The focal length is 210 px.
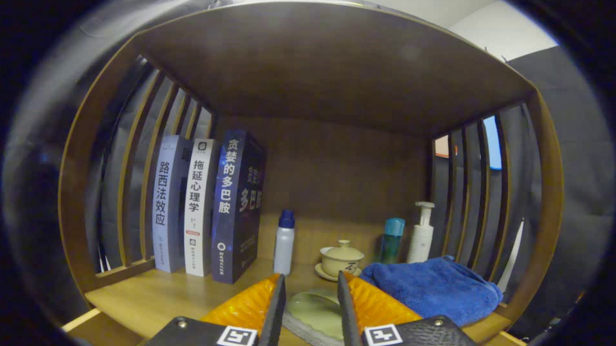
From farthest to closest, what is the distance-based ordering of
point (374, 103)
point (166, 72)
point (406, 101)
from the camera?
1. point (374, 103)
2. point (406, 101)
3. point (166, 72)

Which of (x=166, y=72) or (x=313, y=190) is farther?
(x=313, y=190)

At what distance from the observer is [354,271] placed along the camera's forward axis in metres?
0.320

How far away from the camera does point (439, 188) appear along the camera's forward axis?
0.415 m

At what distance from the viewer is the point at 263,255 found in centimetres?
41.8

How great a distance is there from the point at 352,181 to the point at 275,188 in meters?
0.171

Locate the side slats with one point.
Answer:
(133,167)

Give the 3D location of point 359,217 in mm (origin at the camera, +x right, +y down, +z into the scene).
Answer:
(114, 112, 445)

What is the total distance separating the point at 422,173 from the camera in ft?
1.528

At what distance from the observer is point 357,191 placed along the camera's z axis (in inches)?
17.95

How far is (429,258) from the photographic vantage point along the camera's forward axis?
1.198 ft

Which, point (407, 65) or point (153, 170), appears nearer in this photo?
point (407, 65)

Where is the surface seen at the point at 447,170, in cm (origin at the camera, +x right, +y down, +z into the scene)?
(33.4, -1.7, 42.8)

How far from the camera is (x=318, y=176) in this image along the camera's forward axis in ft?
1.511

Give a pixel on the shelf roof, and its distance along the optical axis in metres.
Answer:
(322, 65), 0.268 metres

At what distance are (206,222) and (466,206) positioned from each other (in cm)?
44.6

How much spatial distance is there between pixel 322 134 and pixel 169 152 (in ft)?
1.063

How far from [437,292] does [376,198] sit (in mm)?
289

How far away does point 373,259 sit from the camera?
1.389ft
